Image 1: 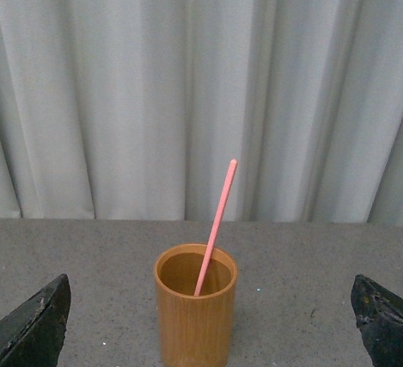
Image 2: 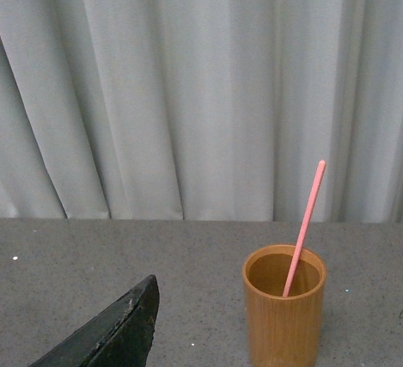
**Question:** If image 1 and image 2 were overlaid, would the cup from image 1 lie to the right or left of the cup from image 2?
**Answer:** left

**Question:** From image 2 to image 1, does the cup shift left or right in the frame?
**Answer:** left

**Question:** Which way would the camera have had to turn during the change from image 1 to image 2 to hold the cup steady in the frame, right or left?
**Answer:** right

